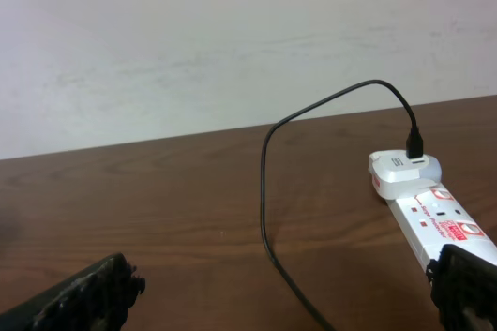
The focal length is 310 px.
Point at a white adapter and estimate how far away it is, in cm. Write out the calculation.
Position in the image: (404, 176)
Opposite edges: (372, 174), (440, 174)
Apparent size = 440 - 372 = 68 px
Actual size ≈ 6.8 cm
Depth = focal length × actual size / apparent size = 310 × 6.8 / 68 = 31.0 cm
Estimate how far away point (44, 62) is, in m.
0.554
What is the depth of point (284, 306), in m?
0.266
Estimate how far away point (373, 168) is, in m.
0.339
